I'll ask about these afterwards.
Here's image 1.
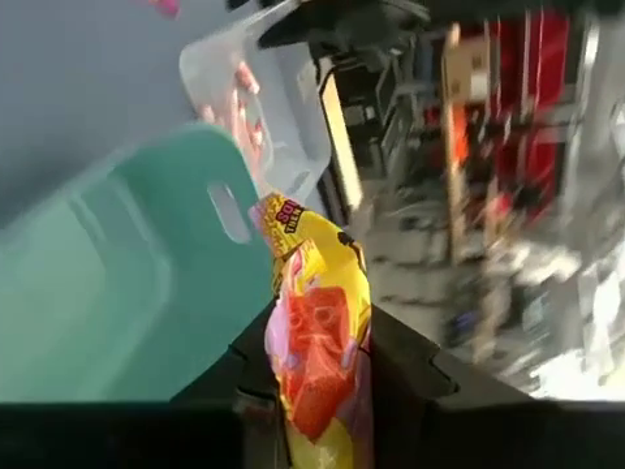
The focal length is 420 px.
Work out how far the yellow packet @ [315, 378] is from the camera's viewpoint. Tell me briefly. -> 0.07m, roughly.
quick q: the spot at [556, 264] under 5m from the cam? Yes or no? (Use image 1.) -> yes
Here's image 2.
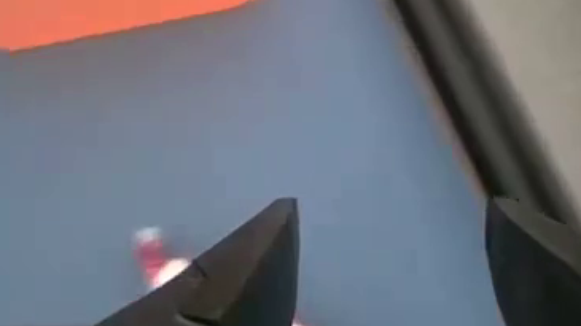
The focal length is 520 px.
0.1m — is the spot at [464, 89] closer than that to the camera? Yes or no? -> no
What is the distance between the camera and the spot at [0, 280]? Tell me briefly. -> Roughly 0.17m.
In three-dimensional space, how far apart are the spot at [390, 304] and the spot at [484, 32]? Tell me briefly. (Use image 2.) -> Roughly 0.10m.
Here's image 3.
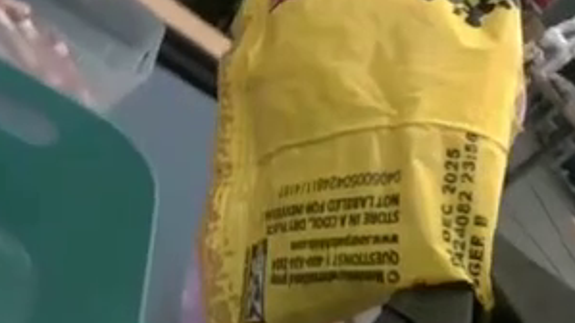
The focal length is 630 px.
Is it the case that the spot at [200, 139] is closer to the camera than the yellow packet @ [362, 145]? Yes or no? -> no
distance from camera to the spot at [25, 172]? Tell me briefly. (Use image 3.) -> 0.45m or so.
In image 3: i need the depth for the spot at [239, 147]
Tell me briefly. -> Estimated at 0.11m.
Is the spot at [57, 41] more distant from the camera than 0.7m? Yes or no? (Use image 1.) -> no
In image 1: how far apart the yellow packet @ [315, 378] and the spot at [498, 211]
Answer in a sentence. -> I'd say 4.31m.
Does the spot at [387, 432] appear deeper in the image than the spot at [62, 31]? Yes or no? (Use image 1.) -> no
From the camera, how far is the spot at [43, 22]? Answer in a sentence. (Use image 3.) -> I'd say 0.67m.
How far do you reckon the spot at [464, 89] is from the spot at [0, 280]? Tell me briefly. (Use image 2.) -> About 0.16m, straight-line.
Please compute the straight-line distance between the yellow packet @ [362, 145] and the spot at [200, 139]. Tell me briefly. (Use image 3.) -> Straight line: 0.66m.
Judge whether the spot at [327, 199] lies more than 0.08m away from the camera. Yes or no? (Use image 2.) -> yes
